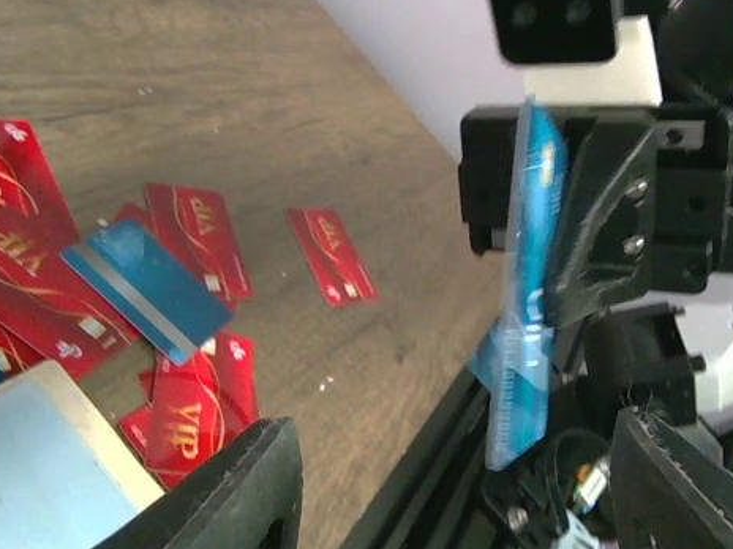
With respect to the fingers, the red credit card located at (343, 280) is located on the left.
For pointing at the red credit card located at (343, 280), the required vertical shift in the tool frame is down.
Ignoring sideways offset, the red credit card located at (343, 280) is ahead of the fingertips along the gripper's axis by 13 inches.
